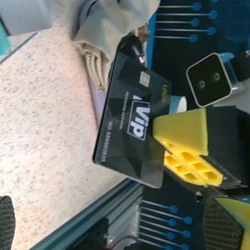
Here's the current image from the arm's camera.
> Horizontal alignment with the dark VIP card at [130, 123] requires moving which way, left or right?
right
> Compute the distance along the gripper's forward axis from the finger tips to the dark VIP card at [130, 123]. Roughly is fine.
about 11 centimeters
